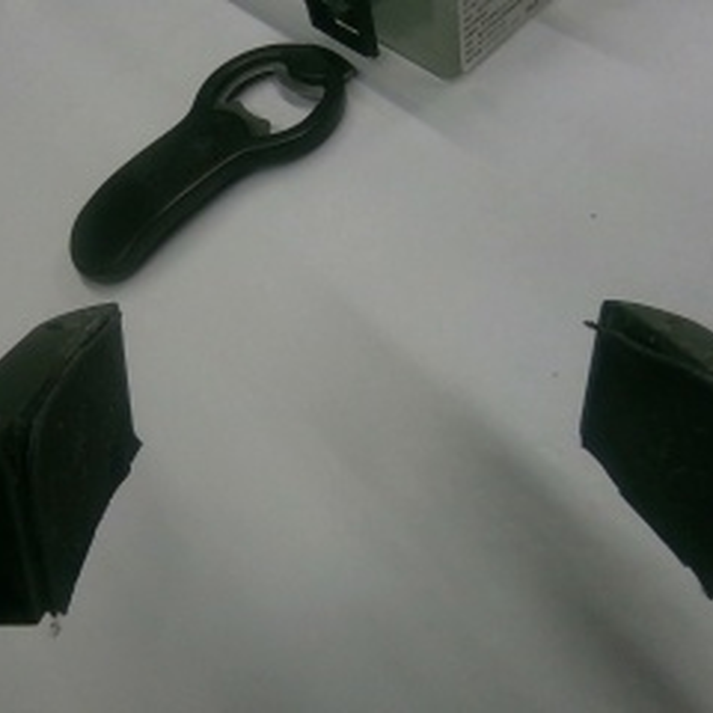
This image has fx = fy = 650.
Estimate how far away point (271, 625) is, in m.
0.13
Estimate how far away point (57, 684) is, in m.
0.14
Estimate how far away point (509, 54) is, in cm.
18.3
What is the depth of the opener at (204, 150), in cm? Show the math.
Real span ≈ 9.7 cm
Opposite edges: (72, 242), (341, 56)
Span in the image = √((341 - 72)² + (242 - 56)²) = 327 px
Distance = focal length × real span / span in the image = 650 × 9.7 / 327 = 19.3 cm
